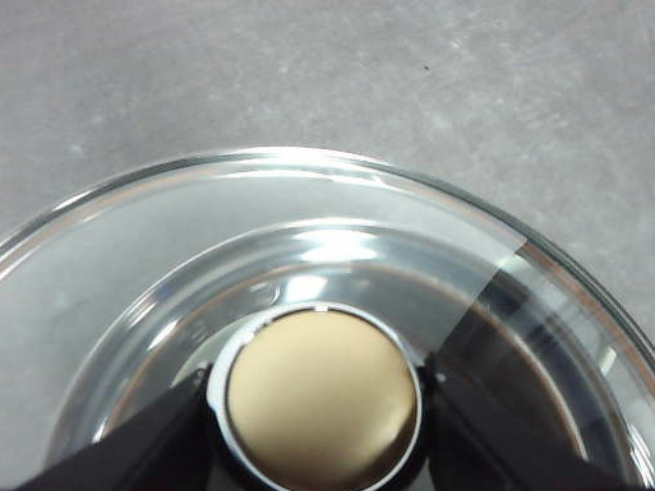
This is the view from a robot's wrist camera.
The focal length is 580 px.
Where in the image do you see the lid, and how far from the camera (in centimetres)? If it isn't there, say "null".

(x=285, y=250), 19.6 centimetres

